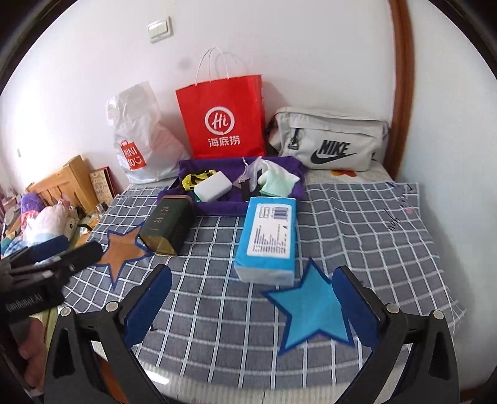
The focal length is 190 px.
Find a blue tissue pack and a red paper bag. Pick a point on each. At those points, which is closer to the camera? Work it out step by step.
Blue tissue pack: pixel (264, 258), depth ≈ 27.4 cm
Red paper bag: pixel (223, 112), depth ≈ 47.0 cm
Depths: 27.4 < 47.0
Closer to the camera: blue tissue pack
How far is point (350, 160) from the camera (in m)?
0.491
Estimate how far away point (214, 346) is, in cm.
22.8
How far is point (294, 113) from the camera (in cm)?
46.8
